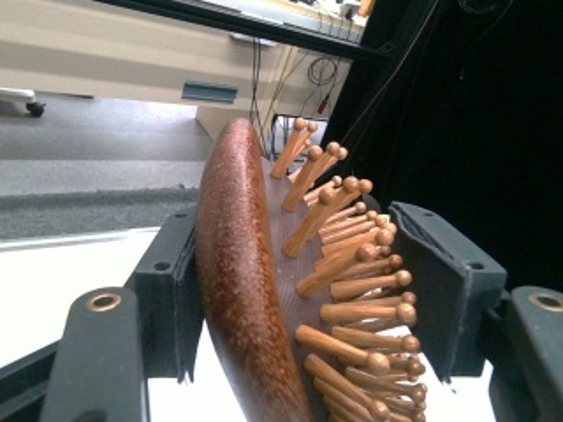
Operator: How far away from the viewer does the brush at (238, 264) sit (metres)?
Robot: 0.069m
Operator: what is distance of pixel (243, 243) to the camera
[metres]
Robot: 0.071m
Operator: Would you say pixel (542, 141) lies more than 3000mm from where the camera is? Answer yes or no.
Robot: No
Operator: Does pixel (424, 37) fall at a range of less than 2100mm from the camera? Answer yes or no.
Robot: Yes
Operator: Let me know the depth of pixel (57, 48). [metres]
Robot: 1.046m
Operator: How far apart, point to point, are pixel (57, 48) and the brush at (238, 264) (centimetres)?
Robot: 125.6cm
